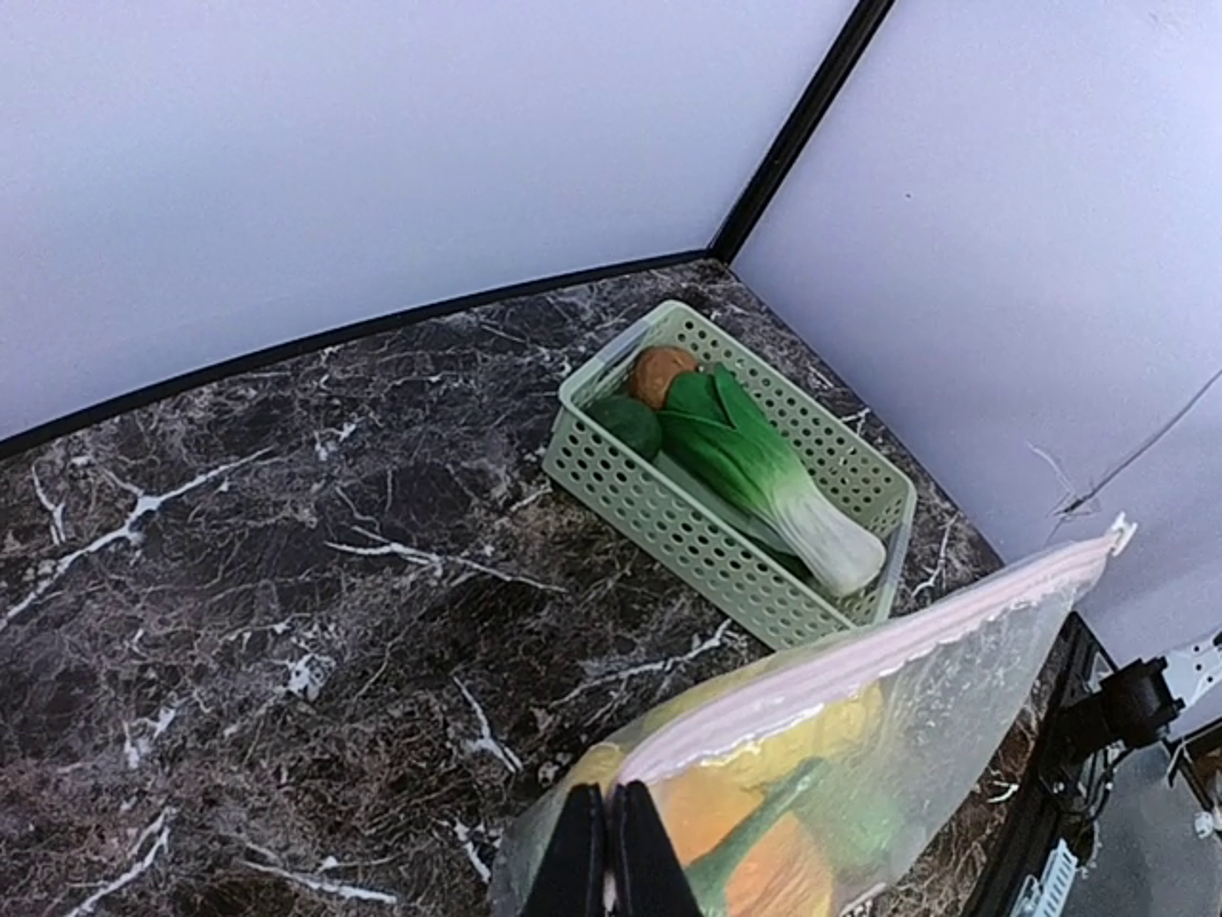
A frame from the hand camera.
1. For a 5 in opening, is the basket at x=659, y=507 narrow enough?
no
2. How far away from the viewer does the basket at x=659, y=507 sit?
Looks like 46.7 cm.
